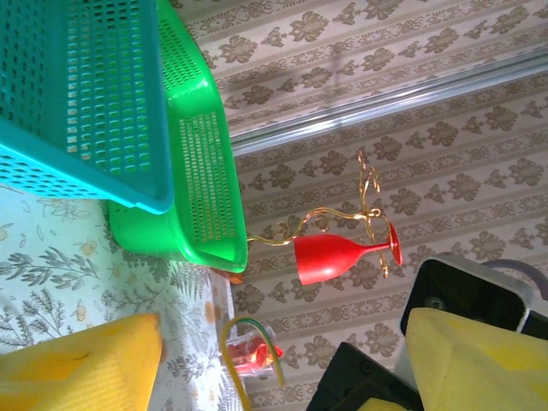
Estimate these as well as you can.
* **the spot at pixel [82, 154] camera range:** 31.5 centimetres
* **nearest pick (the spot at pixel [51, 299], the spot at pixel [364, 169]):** the spot at pixel [51, 299]
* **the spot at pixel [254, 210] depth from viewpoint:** 84.5 centimetres
